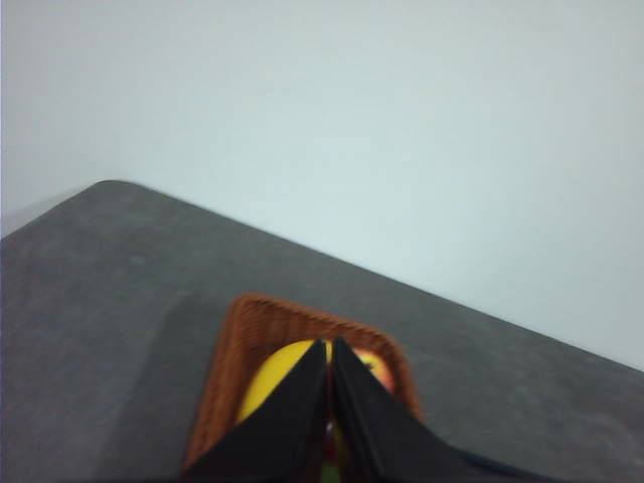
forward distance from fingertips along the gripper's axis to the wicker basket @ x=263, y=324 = 32 cm
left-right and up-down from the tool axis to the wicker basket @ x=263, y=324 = 7 cm to the left and 18 cm down
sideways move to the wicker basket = 7 cm to the left
